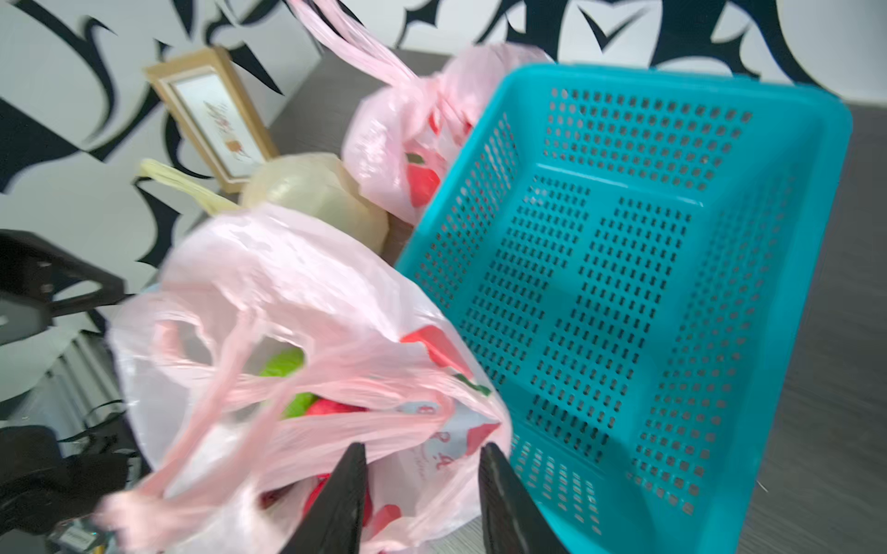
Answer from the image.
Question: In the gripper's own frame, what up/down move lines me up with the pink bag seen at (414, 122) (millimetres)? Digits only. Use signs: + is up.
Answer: 79

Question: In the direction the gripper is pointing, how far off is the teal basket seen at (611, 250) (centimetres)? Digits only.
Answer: 24.9

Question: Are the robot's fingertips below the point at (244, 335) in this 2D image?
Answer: yes

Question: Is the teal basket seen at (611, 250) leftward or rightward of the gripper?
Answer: right

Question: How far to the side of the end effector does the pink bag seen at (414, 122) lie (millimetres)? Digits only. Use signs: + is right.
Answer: -23

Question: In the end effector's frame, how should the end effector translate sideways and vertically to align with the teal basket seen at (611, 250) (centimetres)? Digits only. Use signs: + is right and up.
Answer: (18.9, -3.6)

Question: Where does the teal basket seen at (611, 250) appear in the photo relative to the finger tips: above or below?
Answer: above

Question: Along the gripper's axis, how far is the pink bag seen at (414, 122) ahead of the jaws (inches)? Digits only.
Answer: 12.4

